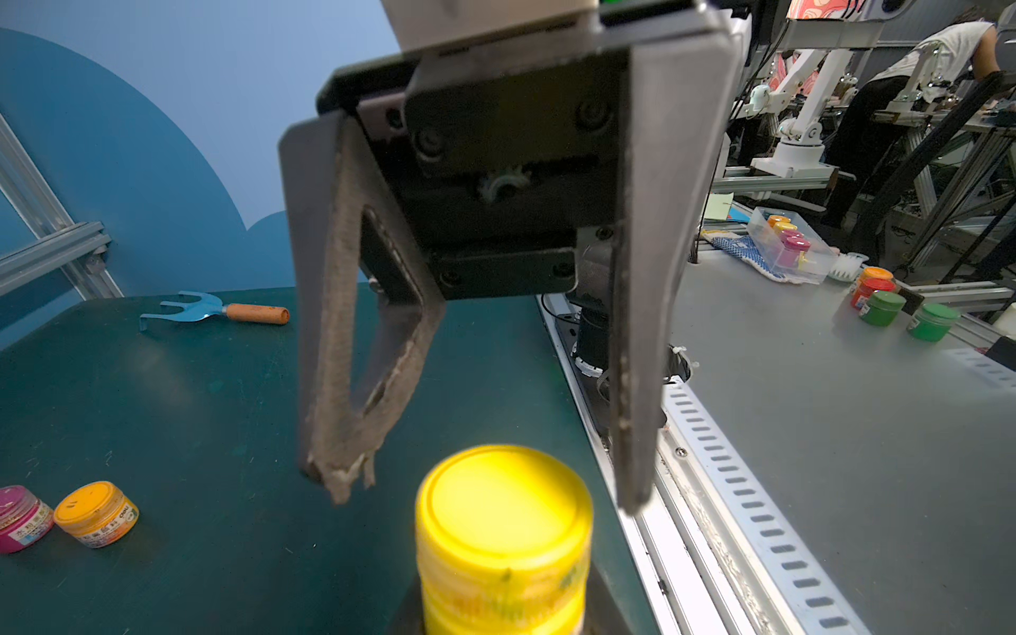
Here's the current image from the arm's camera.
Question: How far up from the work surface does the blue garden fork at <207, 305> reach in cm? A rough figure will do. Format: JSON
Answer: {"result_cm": 2}

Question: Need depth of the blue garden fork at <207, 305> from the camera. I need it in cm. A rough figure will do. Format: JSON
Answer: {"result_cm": 49}

